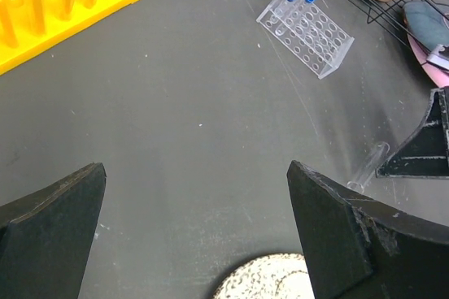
**Lateral offset, tool tip to the test tube at pixel (x=376, y=158) in cm?**
26.9 to the right

**Relative to my gripper, is the round speckled disc on the left or the right?**
right

**I need the approach-axis distance from the fingertips to the test tube at pixel (x=376, y=158). In cm, please. Leave out the unit.**
19.1

